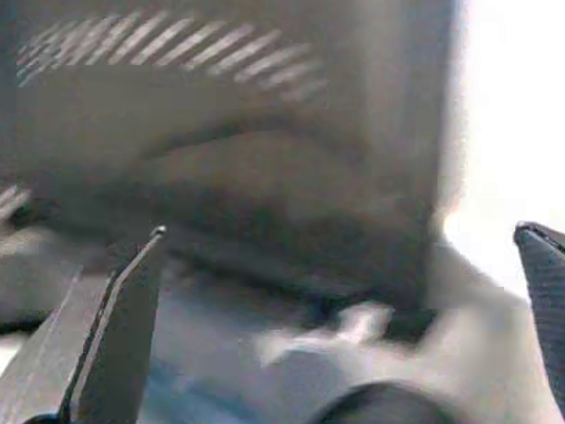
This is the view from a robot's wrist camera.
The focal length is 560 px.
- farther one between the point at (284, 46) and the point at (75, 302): The point at (284, 46).
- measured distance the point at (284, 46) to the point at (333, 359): 0.173 metres.
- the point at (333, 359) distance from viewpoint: 0.302 metres.
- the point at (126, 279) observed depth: 0.087 metres.
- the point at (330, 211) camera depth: 0.323 metres.
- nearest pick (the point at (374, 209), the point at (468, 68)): The point at (468, 68).
